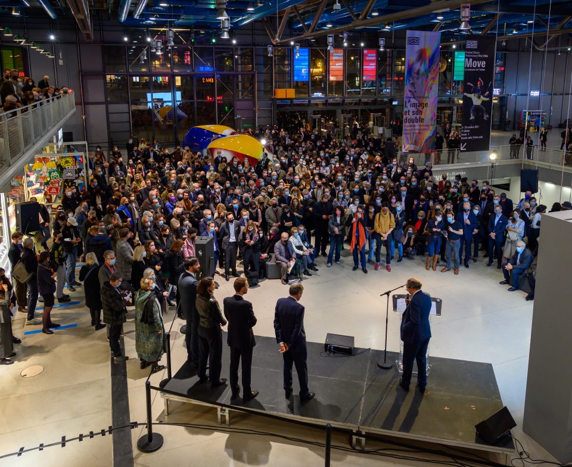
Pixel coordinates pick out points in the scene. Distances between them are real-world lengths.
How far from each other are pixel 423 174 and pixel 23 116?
37.7 feet

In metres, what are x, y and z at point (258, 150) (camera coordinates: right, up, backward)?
(-1.09, 3.26, -20.06)

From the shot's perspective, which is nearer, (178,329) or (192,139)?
(178,329)

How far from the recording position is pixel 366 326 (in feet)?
30.0

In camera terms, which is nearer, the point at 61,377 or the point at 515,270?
the point at 61,377

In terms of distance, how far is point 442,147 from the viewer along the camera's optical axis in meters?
25.8

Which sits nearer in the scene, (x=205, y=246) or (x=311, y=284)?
(x=205, y=246)

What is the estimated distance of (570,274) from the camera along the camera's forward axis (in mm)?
5562

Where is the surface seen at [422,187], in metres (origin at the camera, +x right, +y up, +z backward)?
(4.13, 1.38, -15.45)

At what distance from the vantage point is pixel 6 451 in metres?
6.00

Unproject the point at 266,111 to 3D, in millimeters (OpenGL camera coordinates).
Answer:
(-1158, 7289, -30578)

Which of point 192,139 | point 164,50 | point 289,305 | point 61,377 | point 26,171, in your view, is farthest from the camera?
point 164,50

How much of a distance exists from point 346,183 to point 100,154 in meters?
10.0

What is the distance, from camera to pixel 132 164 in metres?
18.5

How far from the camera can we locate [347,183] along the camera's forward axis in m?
16.4

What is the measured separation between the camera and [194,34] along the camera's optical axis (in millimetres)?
27703

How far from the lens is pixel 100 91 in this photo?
87.0 ft

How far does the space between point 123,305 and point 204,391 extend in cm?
197

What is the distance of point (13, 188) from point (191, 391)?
823cm

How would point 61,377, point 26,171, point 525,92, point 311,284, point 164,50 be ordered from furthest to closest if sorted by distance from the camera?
1. point 525,92
2. point 164,50
3. point 26,171
4. point 311,284
5. point 61,377

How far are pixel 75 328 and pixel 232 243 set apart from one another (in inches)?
143

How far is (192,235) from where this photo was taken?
10.3 meters

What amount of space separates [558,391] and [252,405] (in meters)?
3.54
